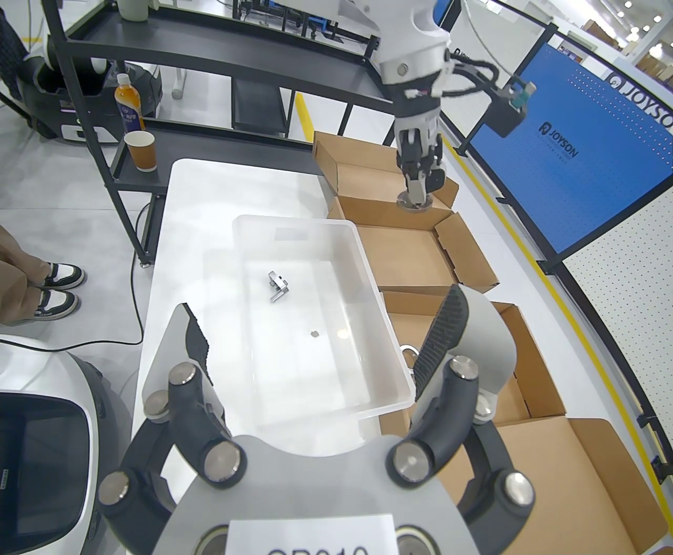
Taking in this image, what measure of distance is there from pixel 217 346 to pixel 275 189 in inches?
13.64

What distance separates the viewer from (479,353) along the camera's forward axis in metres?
0.076

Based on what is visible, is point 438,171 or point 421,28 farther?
point 438,171

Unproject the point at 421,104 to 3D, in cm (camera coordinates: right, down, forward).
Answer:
(11.1, -20.2, 29.3)

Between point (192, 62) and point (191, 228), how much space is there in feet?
1.445

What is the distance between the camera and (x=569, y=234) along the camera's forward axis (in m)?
1.717

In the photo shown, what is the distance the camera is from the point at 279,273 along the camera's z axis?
1.406 feet

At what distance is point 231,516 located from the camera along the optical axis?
0.160 feet

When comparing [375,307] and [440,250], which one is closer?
[375,307]

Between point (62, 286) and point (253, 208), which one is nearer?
point (253, 208)

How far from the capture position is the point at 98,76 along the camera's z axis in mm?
1021

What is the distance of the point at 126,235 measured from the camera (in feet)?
3.454

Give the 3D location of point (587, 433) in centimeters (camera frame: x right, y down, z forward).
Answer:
(37.8, 23.6, 33.3)

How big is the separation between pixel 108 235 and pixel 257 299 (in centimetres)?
105.8

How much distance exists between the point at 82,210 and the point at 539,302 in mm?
2528

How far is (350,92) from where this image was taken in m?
0.668

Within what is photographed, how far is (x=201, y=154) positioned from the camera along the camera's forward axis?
2.622ft

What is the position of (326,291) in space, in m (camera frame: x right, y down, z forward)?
(-0.006, 0.035, 0.437)

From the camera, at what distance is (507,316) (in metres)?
0.478

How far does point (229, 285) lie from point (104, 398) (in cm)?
52.7

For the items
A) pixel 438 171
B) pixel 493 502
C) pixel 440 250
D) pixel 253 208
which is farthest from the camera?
pixel 440 250

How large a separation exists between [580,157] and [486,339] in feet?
7.892

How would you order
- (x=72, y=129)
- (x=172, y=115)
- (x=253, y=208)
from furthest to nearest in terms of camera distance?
1. (x=172, y=115)
2. (x=72, y=129)
3. (x=253, y=208)
